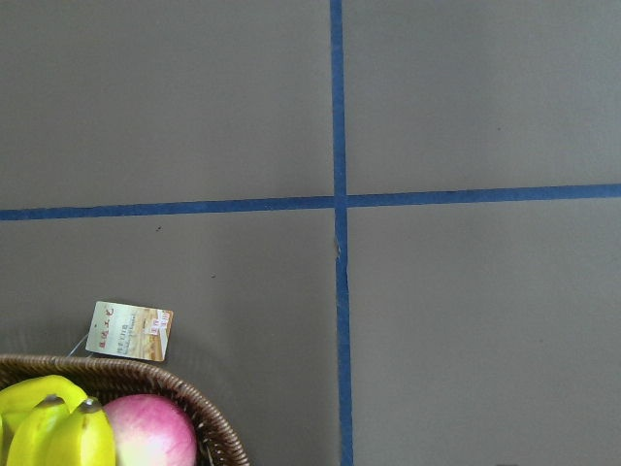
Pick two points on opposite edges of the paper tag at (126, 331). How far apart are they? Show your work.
Real span: about 7.3 cm
Endpoints: (89, 326), (169, 337)
Apparent span = sqrt((169 - 89)^2 + (337 - 326)^2) = 81 px
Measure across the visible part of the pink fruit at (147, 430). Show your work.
Real span: about 5.9 cm
Endpoints: (113, 430), (194, 430)
Apparent span = 194 - 113 = 81 px
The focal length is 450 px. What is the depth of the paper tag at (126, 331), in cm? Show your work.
Distance from the camera = focal length * real span / apparent span = 450 * 7.3 / 81 = 40.6 cm
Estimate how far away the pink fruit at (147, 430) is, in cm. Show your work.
Distance from the camera = focal length * real span / apparent span = 450 * 5.9 / 81 = 32.8 cm
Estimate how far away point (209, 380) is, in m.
0.375
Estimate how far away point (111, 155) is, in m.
0.402
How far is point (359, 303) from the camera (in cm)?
36.2
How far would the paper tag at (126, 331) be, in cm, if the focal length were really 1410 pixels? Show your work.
Distance from the camera = focal length * real span / apparent span = 1410 * 7.3 / 81 = 127.1 cm
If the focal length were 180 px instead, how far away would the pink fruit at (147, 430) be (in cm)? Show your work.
Distance from the camera = focal length * real span / apparent span = 180 * 5.9 / 81 = 13.1 cm
